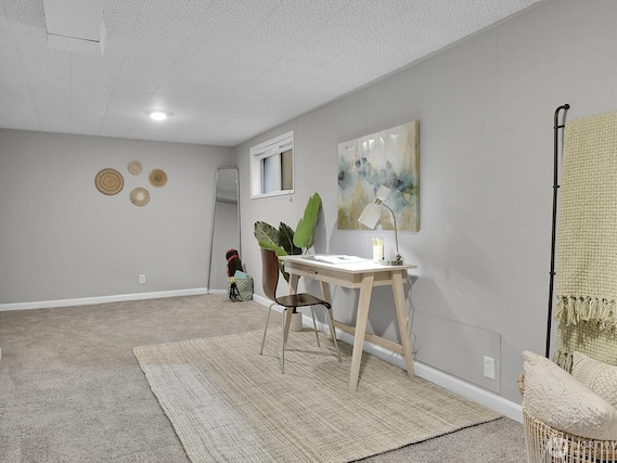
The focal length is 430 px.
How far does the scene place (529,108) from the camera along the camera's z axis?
227cm

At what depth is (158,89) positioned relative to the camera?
3579mm

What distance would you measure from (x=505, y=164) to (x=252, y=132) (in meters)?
3.59

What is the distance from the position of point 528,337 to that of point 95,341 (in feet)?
11.4

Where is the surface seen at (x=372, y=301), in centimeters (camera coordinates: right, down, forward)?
(51, 56, 348)

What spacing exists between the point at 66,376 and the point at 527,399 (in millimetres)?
2840

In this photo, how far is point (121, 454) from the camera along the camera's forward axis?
6.50 feet

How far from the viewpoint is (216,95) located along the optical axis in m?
3.78

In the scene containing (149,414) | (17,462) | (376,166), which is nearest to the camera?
(17,462)

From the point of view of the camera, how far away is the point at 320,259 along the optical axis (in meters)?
3.27

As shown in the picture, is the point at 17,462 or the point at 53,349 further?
the point at 53,349

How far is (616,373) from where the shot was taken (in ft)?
5.45

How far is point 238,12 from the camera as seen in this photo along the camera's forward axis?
2261 millimetres

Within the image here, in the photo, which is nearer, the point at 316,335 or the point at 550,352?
the point at 550,352

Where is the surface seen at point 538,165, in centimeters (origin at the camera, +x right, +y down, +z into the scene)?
(117, -34, 223)

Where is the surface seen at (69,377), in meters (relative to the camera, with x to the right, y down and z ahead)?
(-1.64, 1.00, 2.94)

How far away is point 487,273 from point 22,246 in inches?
208

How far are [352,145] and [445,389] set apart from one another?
77.6 inches

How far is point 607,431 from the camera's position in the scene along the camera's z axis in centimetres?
143

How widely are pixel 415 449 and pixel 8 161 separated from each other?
215 inches

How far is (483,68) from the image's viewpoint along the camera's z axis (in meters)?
2.52

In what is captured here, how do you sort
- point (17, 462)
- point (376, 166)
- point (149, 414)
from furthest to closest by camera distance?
point (376, 166) > point (149, 414) > point (17, 462)

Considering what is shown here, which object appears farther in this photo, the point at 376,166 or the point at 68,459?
the point at 376,166
